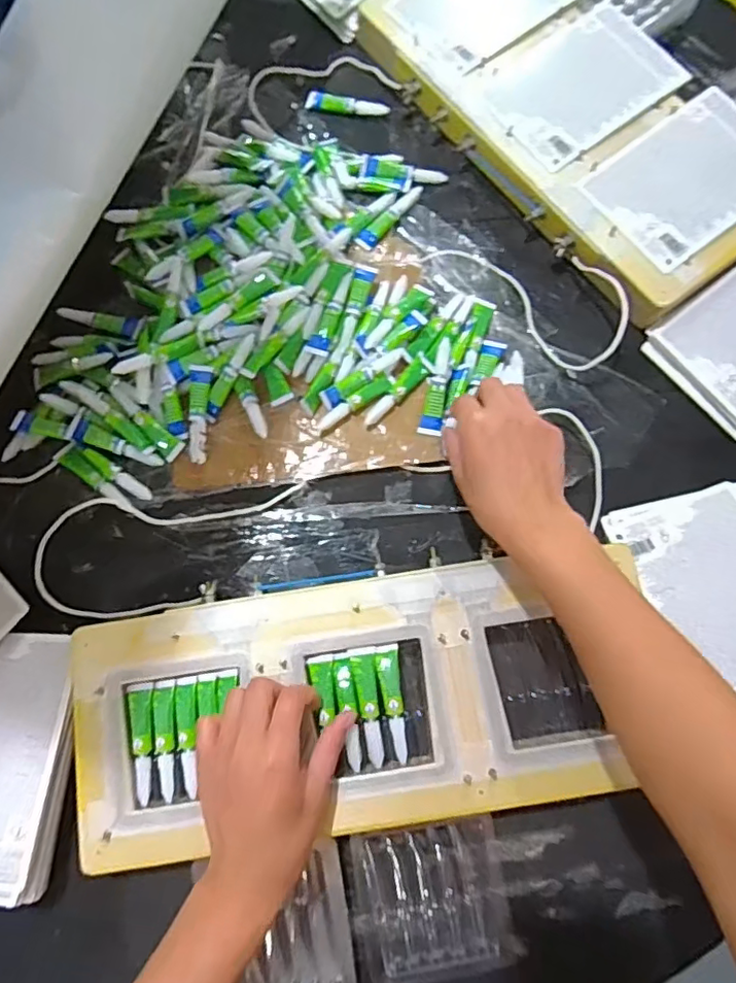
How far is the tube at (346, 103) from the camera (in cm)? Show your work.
Edge pixels: (306, 97), (388, 114)
Real size ≈ 8.5 cm
Size in pixels = sqrt((388 - 306)^2 + (114 - 97)^2) = 84 px
Focal length ≈ 590 px
Distance = focal length * real size / size in pixels = 590 * 8.5 / 84 = 59.7 cm
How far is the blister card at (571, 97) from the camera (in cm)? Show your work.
Edge pixels: (507, 137), (652, 38)
Real size ≈ 16.4 cm
Size in pixels = sqrt((652 - 507)^2 + (137 - 38)^2) = 176 px
Distance = focal length * real size / size in pixels = 590 * 16.4 / 176 = 55.0 cm
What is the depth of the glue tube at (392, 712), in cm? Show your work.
Edge pixels: (386, 645), (398, 764)
Real size ≈ 8.7 cm
Size in pixels = sqrt((398 - 386)^2 + (764 - 645)^2) = 120 px
Distance = focal length * real size / size in pixels = 590 * 8.7 / 120 = 42.8 cm
